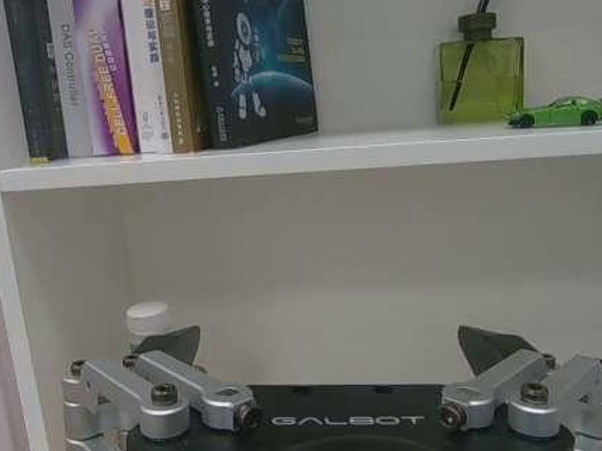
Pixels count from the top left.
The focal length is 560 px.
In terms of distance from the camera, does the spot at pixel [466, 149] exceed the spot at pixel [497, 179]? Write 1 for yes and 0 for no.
0

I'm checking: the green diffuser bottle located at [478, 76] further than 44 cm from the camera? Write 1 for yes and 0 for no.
1

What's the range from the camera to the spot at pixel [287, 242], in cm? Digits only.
70.1

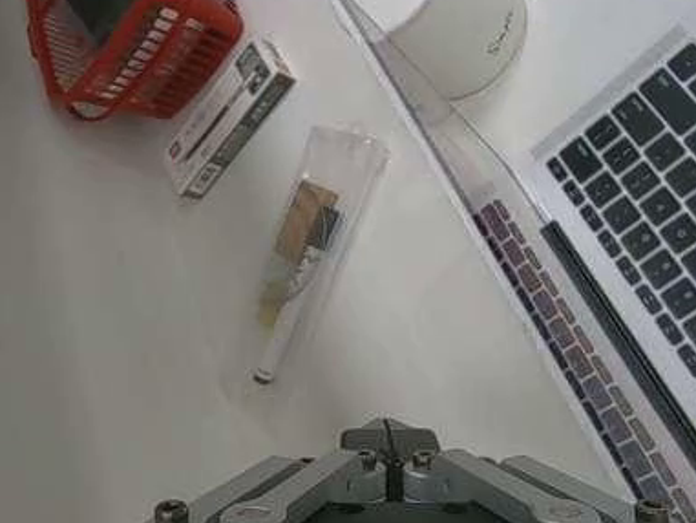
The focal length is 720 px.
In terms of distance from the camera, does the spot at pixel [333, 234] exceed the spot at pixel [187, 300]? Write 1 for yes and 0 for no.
0

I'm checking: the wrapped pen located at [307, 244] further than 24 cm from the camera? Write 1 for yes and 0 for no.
1

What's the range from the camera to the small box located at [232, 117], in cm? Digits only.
61.8

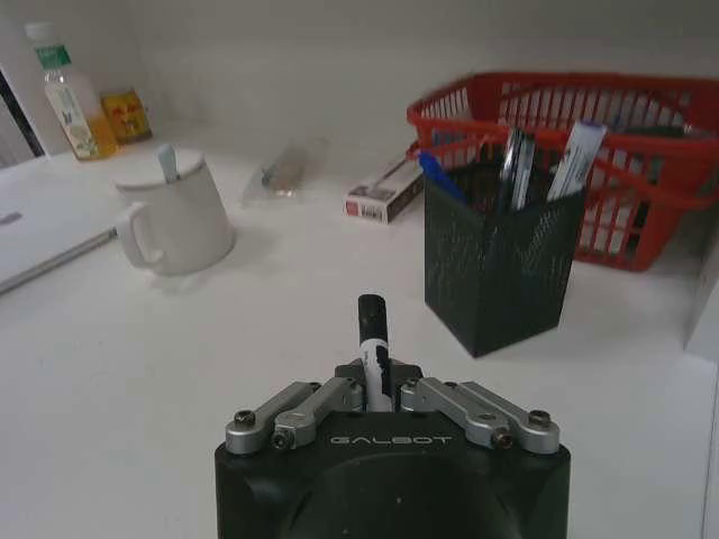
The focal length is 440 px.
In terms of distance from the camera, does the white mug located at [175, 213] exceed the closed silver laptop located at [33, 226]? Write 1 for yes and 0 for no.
0

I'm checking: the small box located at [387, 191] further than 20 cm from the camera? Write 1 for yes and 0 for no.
1

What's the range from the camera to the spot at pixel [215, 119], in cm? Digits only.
83.3

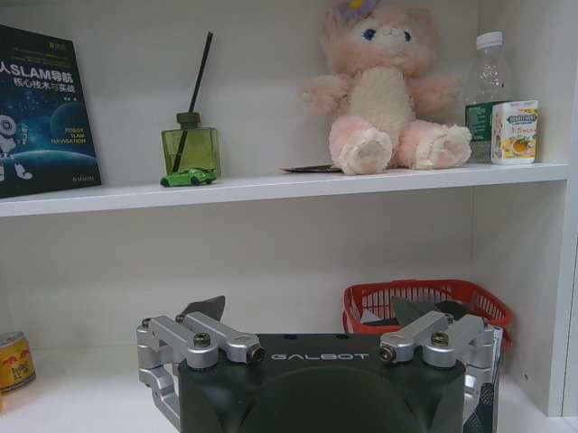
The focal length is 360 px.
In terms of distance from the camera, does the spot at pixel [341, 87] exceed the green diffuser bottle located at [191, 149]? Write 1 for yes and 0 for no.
0

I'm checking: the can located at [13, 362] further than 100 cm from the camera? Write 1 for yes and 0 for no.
0

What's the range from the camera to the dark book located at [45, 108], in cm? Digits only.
58.2

